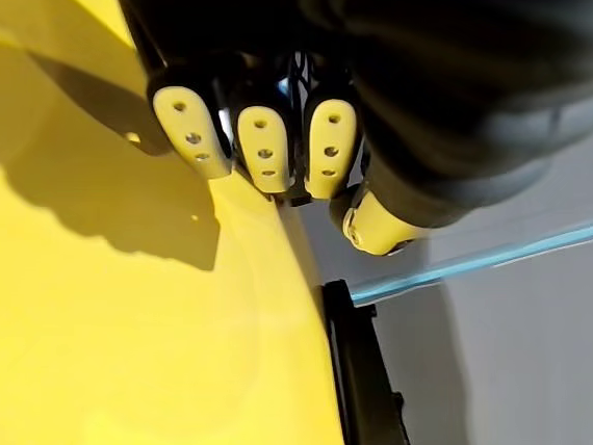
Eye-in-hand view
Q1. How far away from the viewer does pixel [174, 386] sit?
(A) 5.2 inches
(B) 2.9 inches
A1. B

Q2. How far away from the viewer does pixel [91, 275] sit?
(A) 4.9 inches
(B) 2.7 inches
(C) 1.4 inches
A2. B

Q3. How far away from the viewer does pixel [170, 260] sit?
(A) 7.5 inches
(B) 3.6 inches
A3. B

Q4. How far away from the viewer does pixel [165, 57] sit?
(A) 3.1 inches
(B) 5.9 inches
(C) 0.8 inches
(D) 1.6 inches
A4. A

